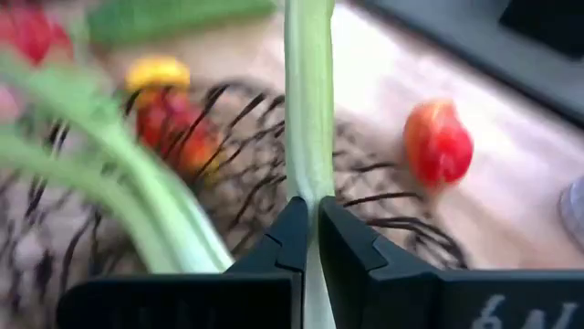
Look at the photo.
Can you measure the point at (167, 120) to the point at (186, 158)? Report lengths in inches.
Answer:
1.8 inches
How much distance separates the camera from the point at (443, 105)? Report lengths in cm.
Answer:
34.7 centimetres
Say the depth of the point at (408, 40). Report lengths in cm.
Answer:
52.4 centimetres
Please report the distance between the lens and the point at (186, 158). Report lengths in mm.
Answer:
293 millimetres
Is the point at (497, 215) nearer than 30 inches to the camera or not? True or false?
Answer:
true
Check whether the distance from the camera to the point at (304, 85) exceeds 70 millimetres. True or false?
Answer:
true
